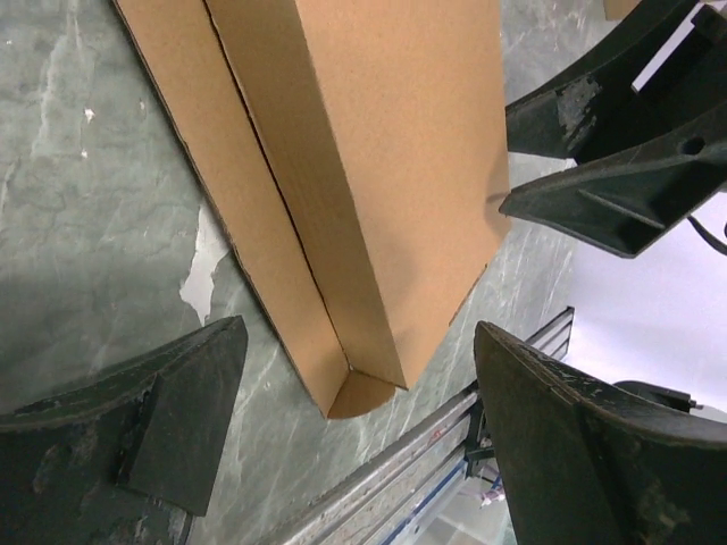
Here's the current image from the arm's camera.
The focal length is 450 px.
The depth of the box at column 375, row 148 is 14.2 centimeters.
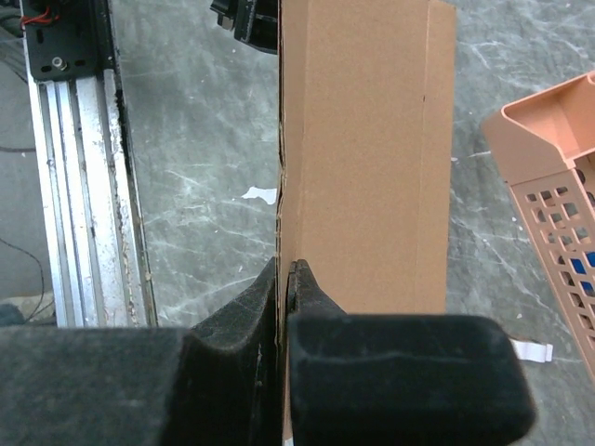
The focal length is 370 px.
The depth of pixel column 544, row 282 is 34.9 centimeters.
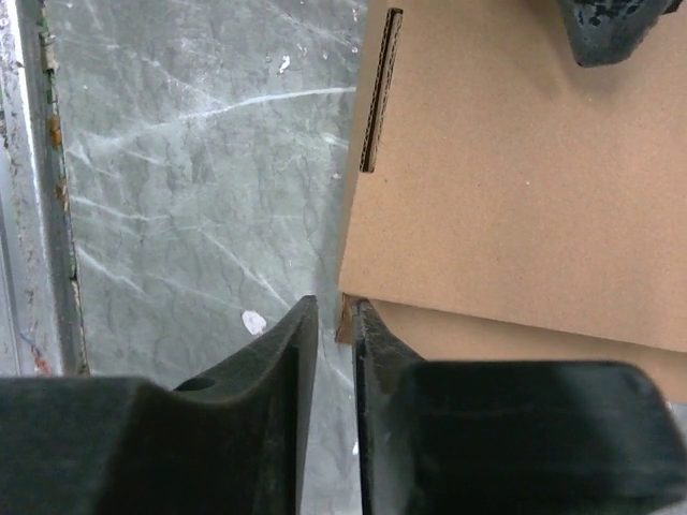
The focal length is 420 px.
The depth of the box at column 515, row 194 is 13.2 centimeters.
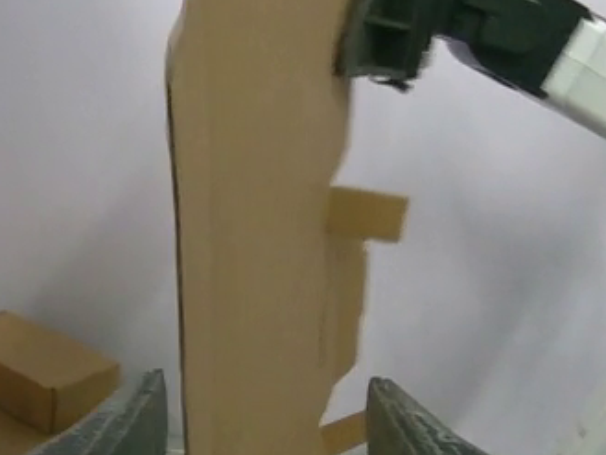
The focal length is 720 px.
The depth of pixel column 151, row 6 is 78.1 centimeters.
